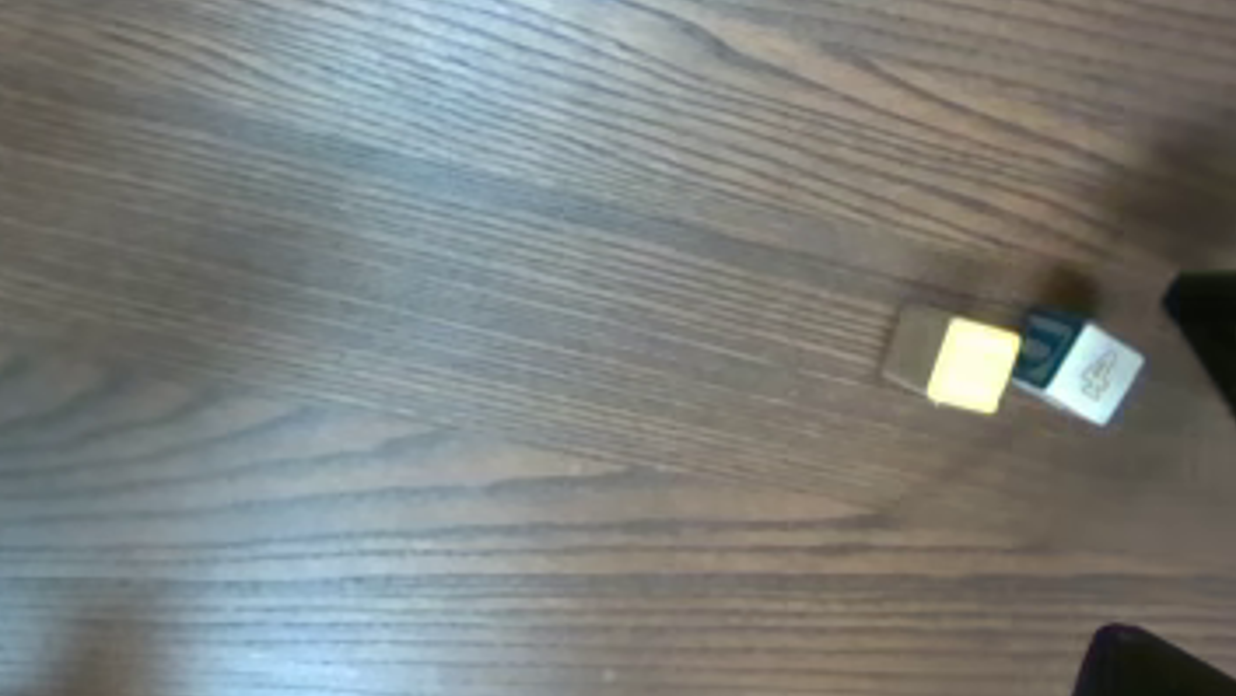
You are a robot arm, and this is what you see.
The estimated length of the block at column 1076, row 368 is 4.4 cm.
In reality, the block at column 1076, row 368 is 3.1 cm wide.
